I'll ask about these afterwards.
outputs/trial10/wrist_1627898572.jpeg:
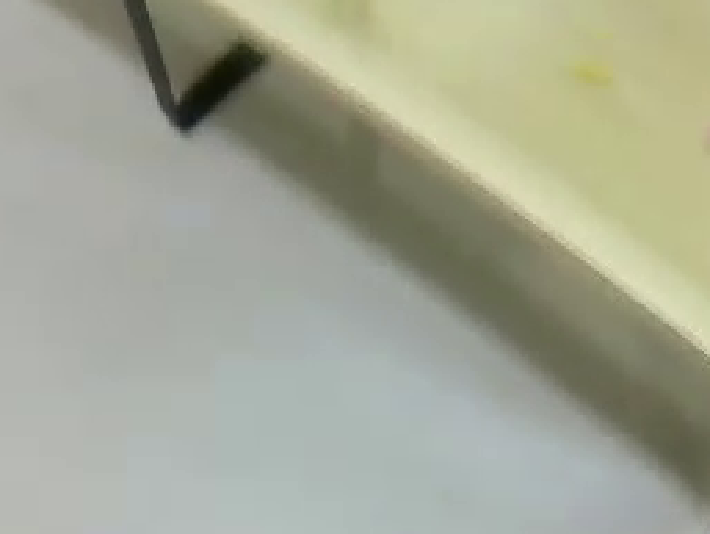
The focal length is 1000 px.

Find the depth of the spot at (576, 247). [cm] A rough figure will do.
39 centimeters
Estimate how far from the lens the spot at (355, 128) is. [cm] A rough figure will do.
60 centimeters
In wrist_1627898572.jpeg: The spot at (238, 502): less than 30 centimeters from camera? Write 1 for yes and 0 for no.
0
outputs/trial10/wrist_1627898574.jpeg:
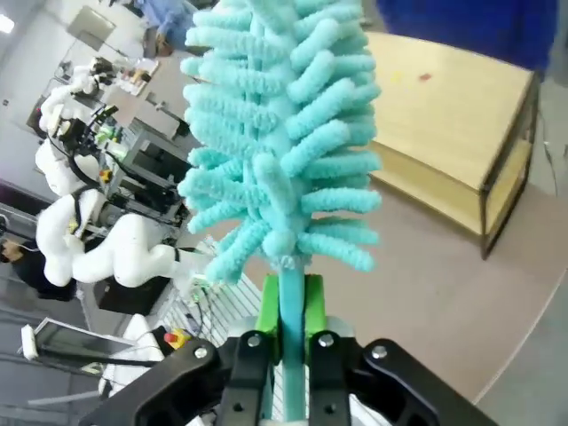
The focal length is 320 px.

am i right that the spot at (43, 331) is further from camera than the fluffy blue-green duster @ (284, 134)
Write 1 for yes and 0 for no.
1
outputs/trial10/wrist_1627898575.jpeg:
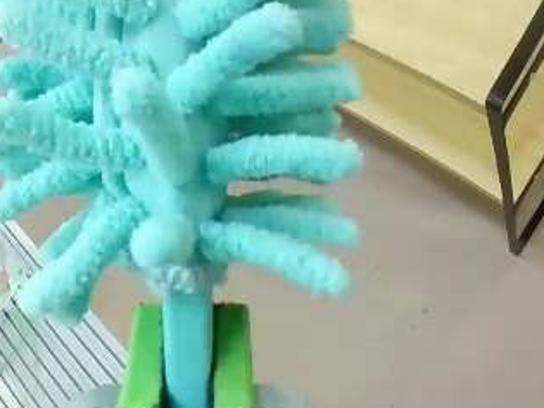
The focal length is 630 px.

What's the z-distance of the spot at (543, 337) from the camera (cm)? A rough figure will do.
62 centimeters
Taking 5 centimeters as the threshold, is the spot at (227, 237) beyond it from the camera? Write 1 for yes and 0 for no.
1
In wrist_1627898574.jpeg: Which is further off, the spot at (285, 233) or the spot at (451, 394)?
The spot at (285, 233)
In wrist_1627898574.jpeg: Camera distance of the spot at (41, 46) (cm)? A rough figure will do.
393 centimeters
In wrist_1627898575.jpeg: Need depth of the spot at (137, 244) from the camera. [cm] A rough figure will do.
10 centimeters
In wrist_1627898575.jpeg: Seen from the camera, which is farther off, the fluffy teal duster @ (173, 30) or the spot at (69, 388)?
The spot at (69, 388)
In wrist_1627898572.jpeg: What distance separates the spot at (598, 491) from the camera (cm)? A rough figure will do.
50 centimeters
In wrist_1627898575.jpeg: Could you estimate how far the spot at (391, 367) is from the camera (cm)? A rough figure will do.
67 centimeters
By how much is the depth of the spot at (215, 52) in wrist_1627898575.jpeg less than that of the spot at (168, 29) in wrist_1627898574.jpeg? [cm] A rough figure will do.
193 centimeters
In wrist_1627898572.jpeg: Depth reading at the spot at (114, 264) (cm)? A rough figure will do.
57 centimeters
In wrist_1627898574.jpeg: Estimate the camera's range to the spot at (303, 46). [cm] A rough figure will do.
9 centimeters
